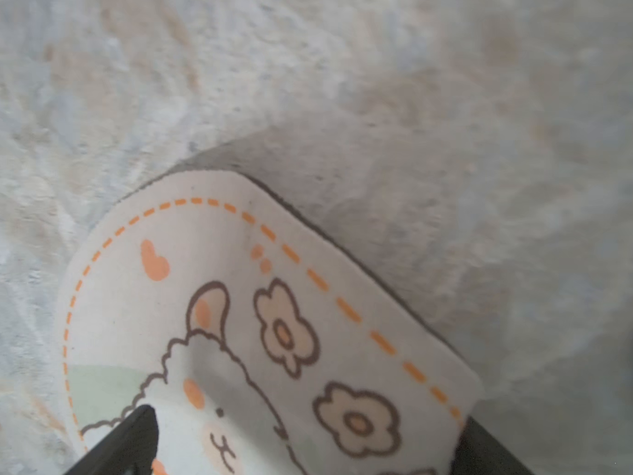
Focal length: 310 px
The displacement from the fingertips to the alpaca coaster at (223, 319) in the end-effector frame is 2.3 centimeters left, 2.4 centimeters up and 1.1 centimeters forward.
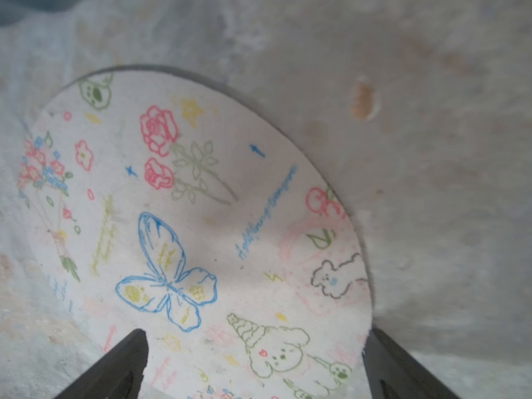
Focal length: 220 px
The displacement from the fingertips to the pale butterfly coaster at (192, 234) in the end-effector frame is 3.0 centimeters left, 3.2 centimeters up and 2.2 centimeters forward.
